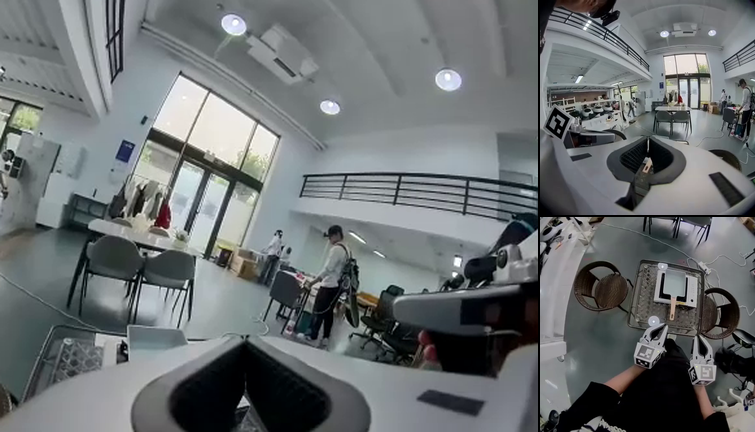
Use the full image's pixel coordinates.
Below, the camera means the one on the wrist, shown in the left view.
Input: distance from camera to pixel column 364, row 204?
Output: 4.797 metres.
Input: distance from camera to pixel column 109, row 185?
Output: 3.483 metres.
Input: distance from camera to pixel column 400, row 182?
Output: 4.351 metres.
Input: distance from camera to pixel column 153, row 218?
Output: 3.975 metres.
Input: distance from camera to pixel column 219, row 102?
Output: 5.250 metres.
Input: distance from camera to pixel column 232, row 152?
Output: 5.595 metres.
